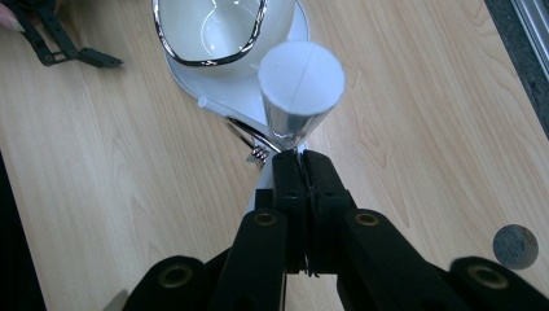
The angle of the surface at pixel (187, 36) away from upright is 31°.
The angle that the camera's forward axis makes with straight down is 4°.
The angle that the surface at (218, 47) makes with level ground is 7°.
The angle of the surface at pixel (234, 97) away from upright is 88°.
